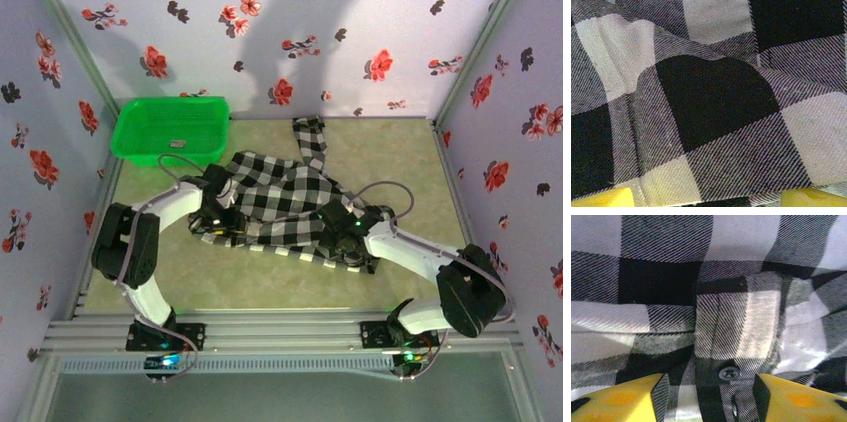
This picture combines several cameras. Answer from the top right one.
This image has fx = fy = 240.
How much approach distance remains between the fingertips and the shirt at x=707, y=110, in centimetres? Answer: 1.9 centimetres
